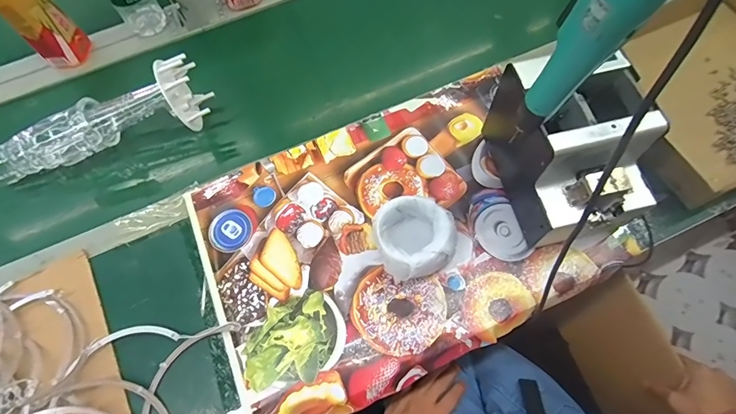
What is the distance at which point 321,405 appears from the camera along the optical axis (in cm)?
44.8

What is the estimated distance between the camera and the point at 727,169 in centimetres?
53.1

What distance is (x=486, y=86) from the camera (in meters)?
0.605

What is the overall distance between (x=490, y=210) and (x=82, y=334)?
1.758 feet

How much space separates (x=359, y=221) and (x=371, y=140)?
0.416ft

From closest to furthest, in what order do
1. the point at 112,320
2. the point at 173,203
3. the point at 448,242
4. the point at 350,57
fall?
the point at 448,242, the point at 112,320, the point at 173,203, the point at 350,57

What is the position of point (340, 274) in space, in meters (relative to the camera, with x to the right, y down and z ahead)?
(-0.035, 0.085, 0.502)

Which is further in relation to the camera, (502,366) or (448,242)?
(502,366)

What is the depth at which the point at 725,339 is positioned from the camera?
71.0 cm

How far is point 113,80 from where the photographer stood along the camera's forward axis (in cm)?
69.2

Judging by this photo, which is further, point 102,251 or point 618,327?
point 618,327

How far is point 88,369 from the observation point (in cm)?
46.2

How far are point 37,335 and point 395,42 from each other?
735 mm

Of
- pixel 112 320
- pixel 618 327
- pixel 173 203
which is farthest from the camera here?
pixel 618 327

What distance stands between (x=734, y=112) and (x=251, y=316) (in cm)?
73.1

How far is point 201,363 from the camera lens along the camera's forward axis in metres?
0.469

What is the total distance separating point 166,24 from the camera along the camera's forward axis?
2.307 feet

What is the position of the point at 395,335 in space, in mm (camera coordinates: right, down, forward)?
(32, 152, 469)

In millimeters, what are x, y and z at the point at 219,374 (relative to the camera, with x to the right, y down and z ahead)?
(-174, 196, 464)

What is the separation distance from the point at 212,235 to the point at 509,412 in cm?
47.3

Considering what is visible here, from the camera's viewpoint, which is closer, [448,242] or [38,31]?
[448,242]

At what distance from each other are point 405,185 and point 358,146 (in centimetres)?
9.3

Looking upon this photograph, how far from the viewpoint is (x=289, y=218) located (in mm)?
534
